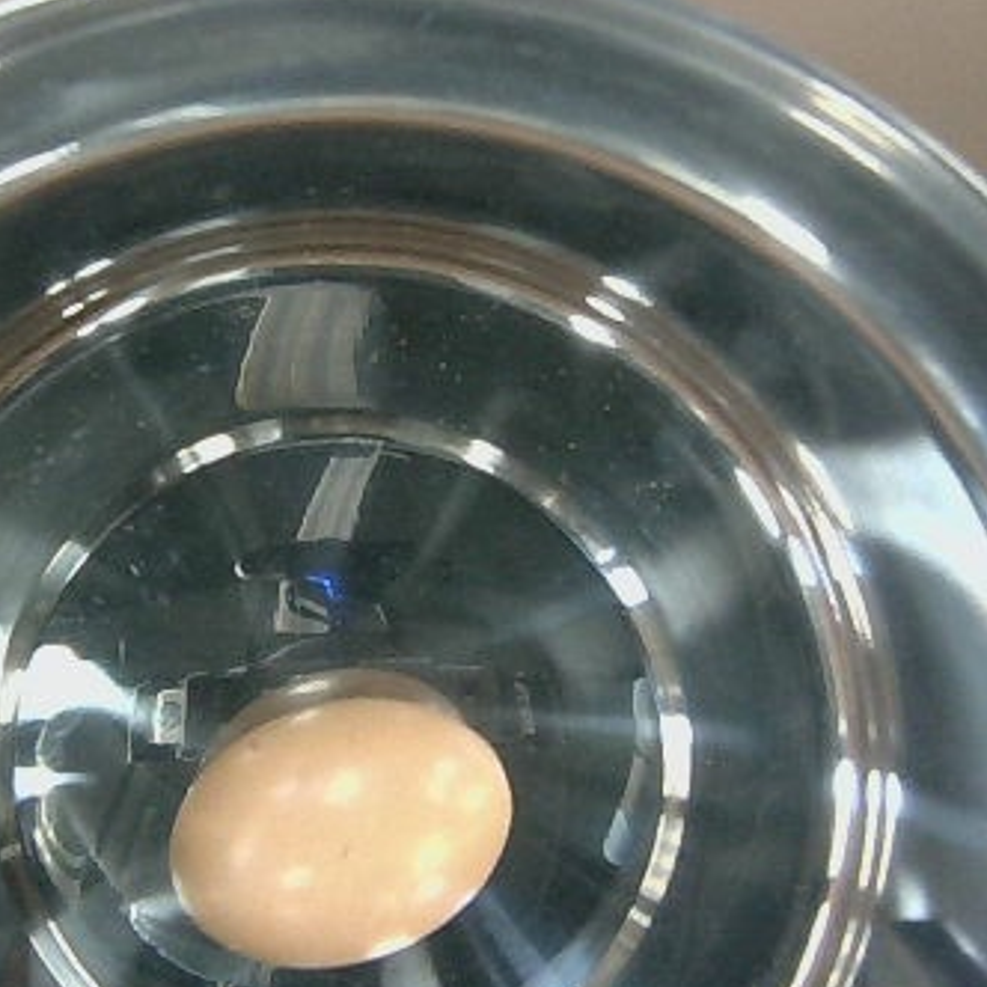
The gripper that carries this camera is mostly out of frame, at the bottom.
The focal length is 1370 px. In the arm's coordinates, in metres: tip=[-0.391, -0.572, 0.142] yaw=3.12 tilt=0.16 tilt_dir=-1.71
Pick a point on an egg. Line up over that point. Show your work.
Egg: pixel (337, 819)
Where the gripper would land: (399, 827)
Offset right in the picture ≈ -0.010 m
Offset up in the picture ≈ 0.002 m
Picture right, in the arm's axes = (cos(yaw), sin(yaw)) = (cos(3.12), sin(3.12)) = (-1.000, 0.022)
Picture up, in the arm's axes = (-sin(yaw), cos(yaw)) = (-0.022, -1.000)
Move = offset right * picture right + offset up * picture up = -0.010 * (-1.000, 0.022) + 0.002 * (-0.022, -1.000) = (0.010, -0.002) m
Goal = tip + move = (-0.391, -0.572) + (0.010, -0.002) = (-0.381, -0.574) m
Length of the move = sqrt(0.010^2 + (-0.002)^2) = 0.010 m
Lined up before moving (within 0.02 m)? 0.010 < 0.02, so yes
